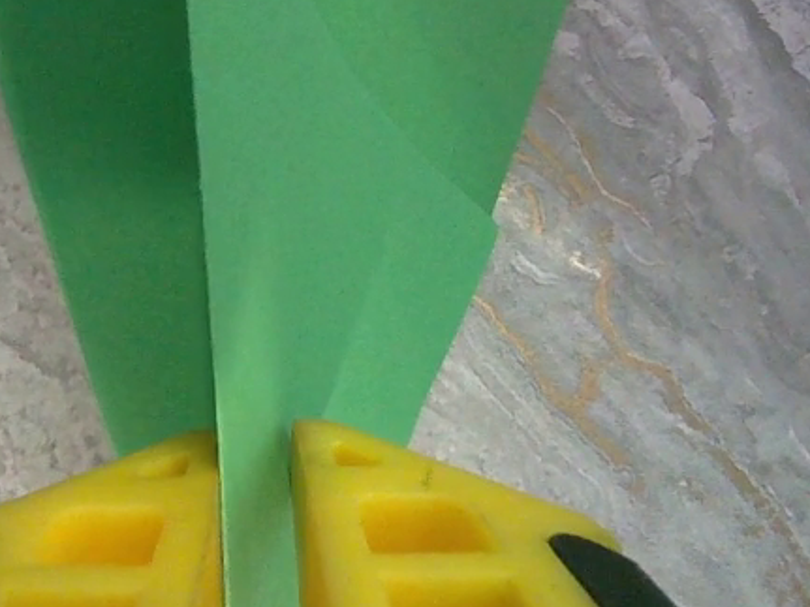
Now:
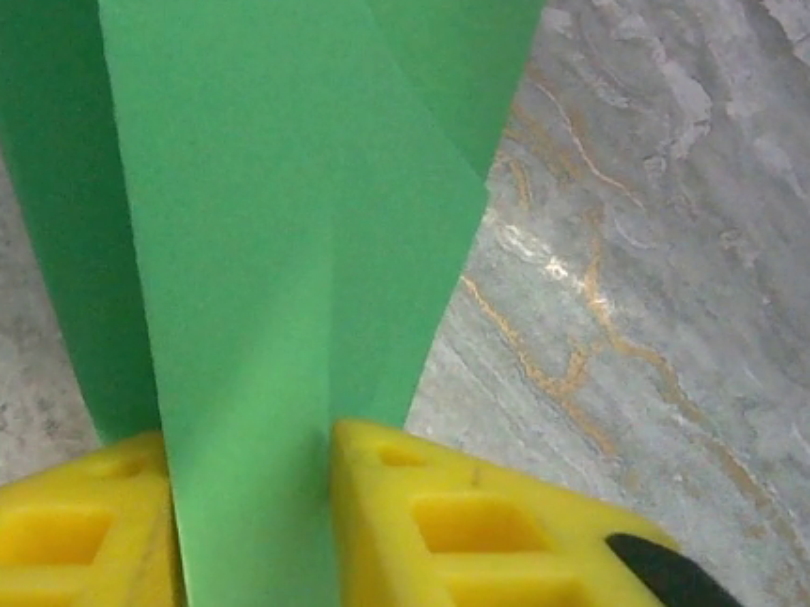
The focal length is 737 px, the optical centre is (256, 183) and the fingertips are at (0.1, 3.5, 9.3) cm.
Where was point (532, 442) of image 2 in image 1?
[548, 456]
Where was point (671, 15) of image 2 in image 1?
[676, 33]
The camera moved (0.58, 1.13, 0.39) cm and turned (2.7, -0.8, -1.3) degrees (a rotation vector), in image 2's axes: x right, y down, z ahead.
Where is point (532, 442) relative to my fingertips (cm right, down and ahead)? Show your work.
In image 1: (548, 456)
Lens distortion: small
Corrected for the turn = (548, 456) rotated by (-2.7, 0.8, 1.3) degrees = (559, 505)
Disparity in y = 505 - 442 = 63 px
Pixels from centre = 505 - 183 = 322 px
Depth = (focal length × move down - pixels from centre × move ahead) / disparity = (737 × 1.13 - 322 × 0.39) / 63 = (832.81 - 125.58) / 63 = 707.23 / 63 = 11.2 cm
Right of the camera = (x - centre x) × depth / focal length = (532 - 256) × 11.2 / 737 = 4.2 cm
Down from the camera = (y - centre y) × depth / focal length = (442 - 183) × 11.2 / 737 = 3.9 cm
From the fingertips = (right, down, depth) - fingertips = (4.2, 3.9, 11.2) - (0.1, 3.5, 9.3) = (4.1, 0.4, 1.9) cm
If I closed now, would that point be between the fingertips? maybe
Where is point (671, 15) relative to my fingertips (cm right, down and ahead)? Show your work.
In image 1: (676, 33)
Lens distortion: small
Corrected for the turn = (676, 33) rotated by (-2.7, 0.8, 1.3) degrees = (689, 77)
Disparity in y = 77 - 15 = 62 px
Pixels from centre = 77 - 183 = -106 px
Depth = (focal length × move down - pixels from centre × move ahead) / disparity = (737 × 1.13 - (-106) × 0.39) / 62 = (832.81 - (-41.34)) / 62 = 874.15 / 62 = 14.1 cm
Right of the camera = (x - centre x) × depth / focal length = (671 - 256) × 14.1 / 737 = 7.9 cm
Down from the camera = (y - centre y) × depth / focal length = (15 - 183) × 14.1 / 737 = -3.2 cm
From the fingertips = (right, down, depth) - fingertips = (7.9, -3.2, 14.1) - (0.1, 3.5, 9.3) = (7.8, -6.7, 4.8) cm
If I closed now, would that point be between the fingertips? no
